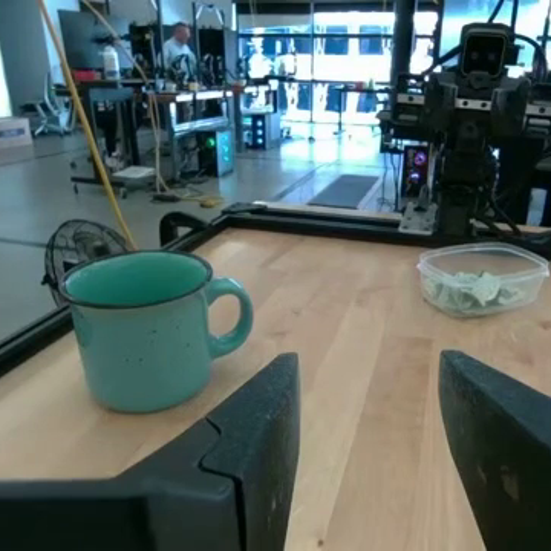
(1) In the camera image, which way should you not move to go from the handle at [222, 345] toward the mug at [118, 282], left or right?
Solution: Right.
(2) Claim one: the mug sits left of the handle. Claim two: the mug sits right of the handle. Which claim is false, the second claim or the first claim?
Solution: The second claim.
